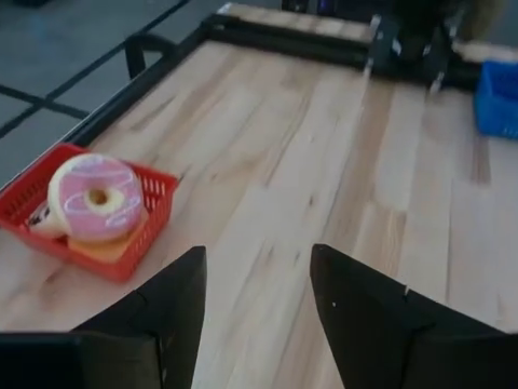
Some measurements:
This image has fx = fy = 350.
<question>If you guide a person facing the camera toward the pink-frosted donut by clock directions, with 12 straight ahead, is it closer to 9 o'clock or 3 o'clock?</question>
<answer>3 o'clock</answer>
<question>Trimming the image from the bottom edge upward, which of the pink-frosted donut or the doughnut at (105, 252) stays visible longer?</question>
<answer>The pink-frosted donut</answer>
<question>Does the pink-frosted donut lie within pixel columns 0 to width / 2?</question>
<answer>Yes</answer>
